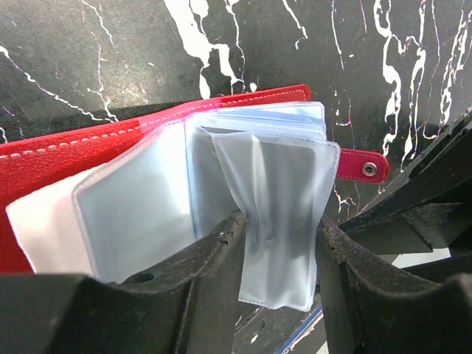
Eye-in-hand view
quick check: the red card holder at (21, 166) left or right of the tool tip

left

